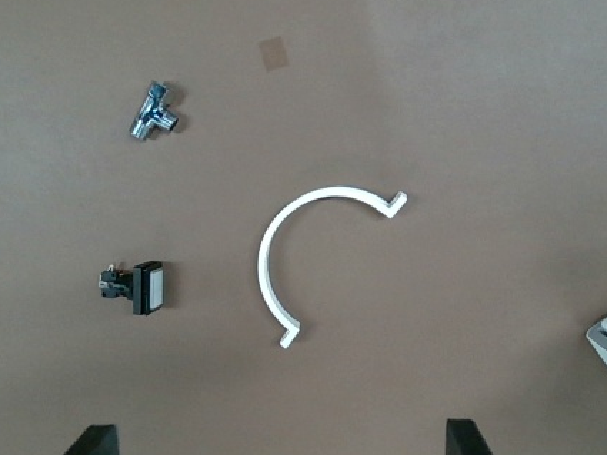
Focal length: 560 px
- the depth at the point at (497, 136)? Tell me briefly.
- 54.7 centimeters or so.
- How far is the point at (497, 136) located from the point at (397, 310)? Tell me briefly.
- They're about 20.4 centimeters apart.
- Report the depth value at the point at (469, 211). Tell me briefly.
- Roughly 55.9 centimeters from the viewpoint.
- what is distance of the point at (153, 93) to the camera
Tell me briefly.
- Roughly 54.4 centimeters.
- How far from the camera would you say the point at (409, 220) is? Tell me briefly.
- The camera is 56.3 centimeters from the point at (409, 220).
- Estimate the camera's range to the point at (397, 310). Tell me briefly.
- Roughly 57.6 centimeters.
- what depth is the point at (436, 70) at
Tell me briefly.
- About 54.2 centimeters.
